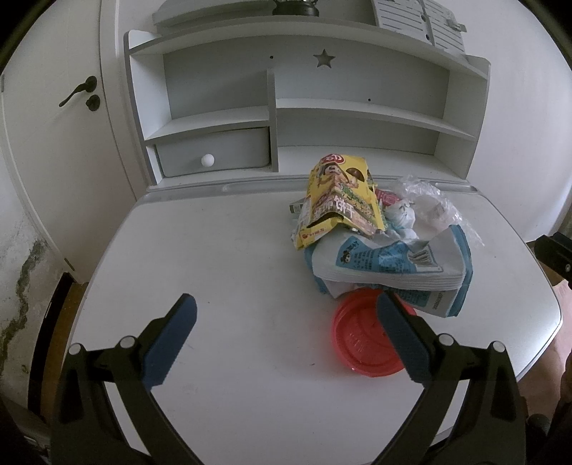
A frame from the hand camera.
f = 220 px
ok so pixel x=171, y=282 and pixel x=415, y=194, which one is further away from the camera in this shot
pixel x=415, y=194
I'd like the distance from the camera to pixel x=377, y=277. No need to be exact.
approx. 15 cm
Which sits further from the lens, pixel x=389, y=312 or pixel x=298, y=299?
pixel x=298, y=299
